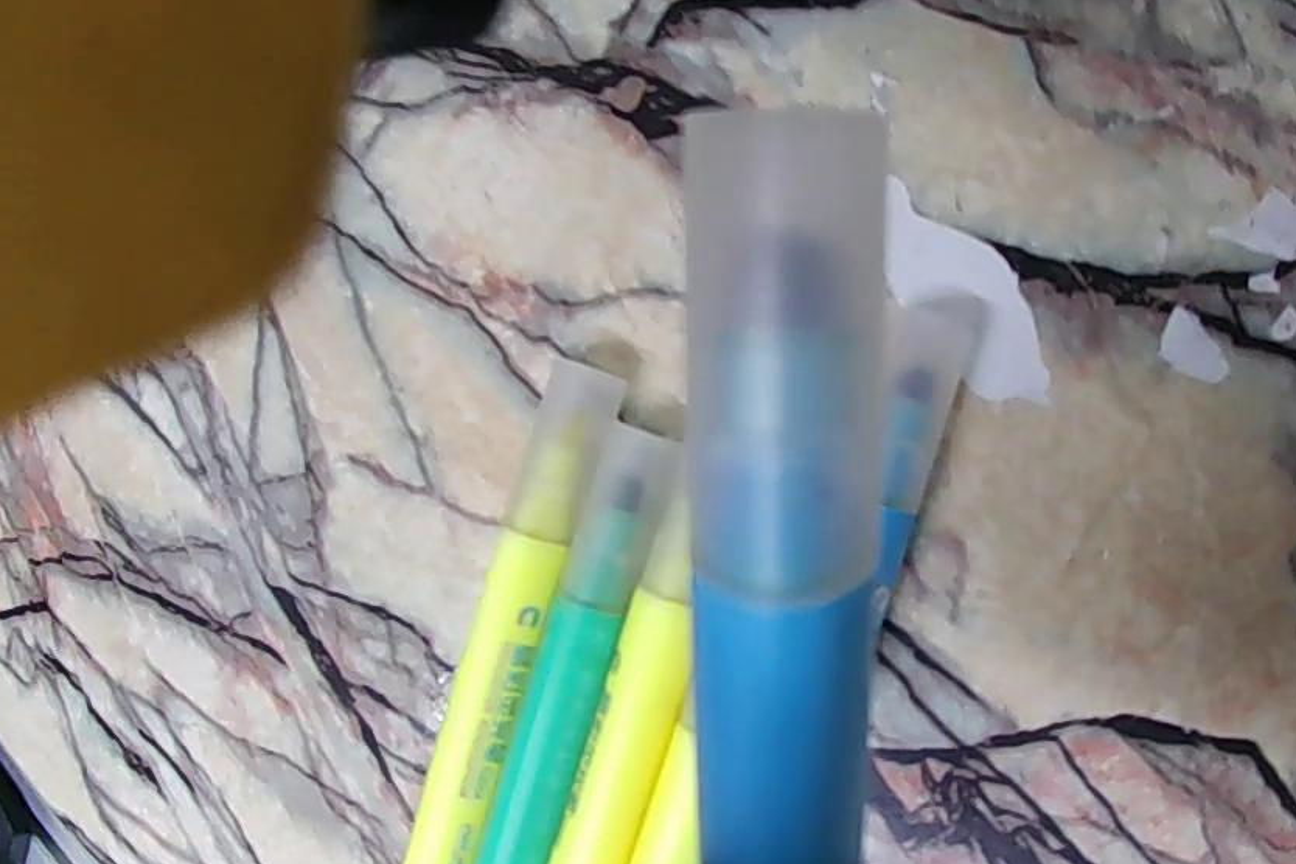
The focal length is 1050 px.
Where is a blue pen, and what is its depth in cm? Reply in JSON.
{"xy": [782, 193], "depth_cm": 7.2}
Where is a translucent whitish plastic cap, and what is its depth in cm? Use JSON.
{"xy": [934, 336], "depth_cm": 19.8}
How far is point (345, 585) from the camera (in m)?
0.217
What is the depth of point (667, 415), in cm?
20.7
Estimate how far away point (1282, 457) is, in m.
0.179
